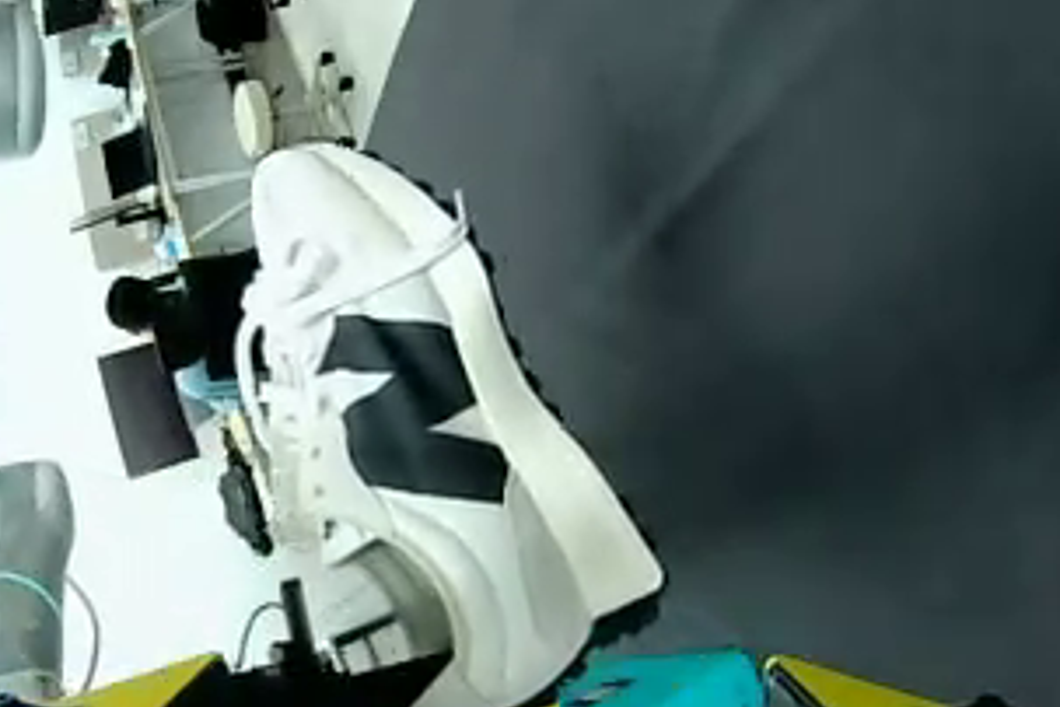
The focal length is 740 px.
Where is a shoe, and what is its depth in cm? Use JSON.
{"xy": [407, 428], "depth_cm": 29.2}
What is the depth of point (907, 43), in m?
0.294
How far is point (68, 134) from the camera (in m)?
3.542
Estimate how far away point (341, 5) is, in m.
2.649
